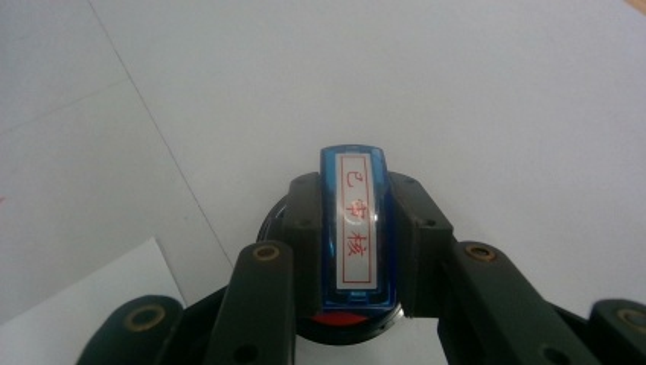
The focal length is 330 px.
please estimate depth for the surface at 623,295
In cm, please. 14.7 centimeters
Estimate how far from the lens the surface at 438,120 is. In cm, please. 18.1 centimeters
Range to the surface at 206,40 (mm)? 199 millimeters
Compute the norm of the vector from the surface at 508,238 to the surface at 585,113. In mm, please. 94 millimeters
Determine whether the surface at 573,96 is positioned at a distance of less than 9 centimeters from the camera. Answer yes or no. no
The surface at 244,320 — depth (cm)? 5.1 centimeters
